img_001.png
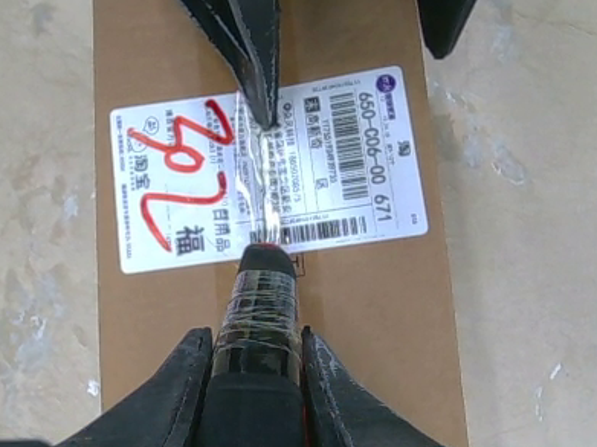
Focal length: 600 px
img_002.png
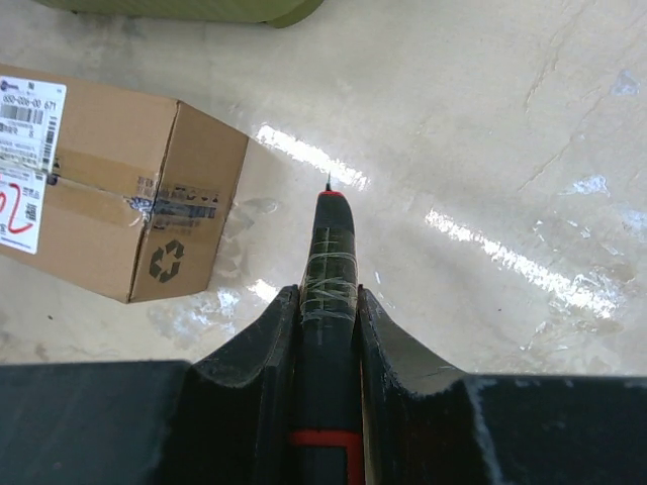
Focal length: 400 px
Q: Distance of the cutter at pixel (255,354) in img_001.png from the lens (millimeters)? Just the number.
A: 118
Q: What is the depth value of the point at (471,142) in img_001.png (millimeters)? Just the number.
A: 354
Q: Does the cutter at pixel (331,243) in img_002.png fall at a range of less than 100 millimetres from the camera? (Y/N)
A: N.
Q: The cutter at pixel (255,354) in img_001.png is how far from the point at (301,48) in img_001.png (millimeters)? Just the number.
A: 186
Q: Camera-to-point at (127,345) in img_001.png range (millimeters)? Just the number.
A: 243
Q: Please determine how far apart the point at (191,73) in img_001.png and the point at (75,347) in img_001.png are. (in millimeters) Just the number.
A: 173
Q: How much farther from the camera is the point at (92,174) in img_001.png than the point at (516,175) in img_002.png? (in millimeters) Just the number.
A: 76
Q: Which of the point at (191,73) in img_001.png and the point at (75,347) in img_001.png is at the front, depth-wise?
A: point at (191,73) in img_001.png
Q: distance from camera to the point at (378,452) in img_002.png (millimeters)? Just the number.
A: 80
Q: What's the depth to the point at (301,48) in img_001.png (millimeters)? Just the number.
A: 272
